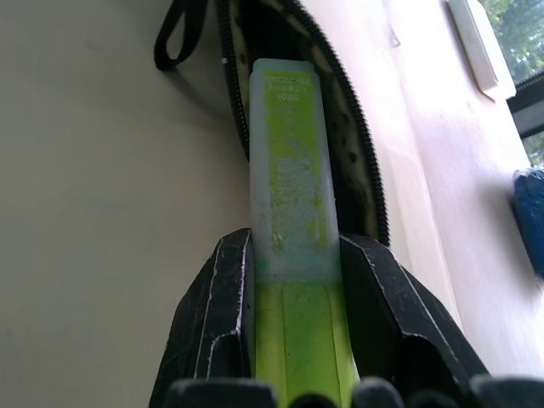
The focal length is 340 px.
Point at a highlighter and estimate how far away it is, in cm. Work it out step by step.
Position in the image: (289, 170)
Edges: (251, 234), (337, 232)
Size in pixels = √((337 − 251)² + (234 − 232)²) = 86 px
Real size ≈ 2.4 cm
Distance = focal length × real size / size in pixels = 340 × 2.4 / 86 = 9.5 cm
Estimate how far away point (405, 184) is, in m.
0.247
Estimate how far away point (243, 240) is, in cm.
8.8
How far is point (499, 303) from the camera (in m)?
0.271
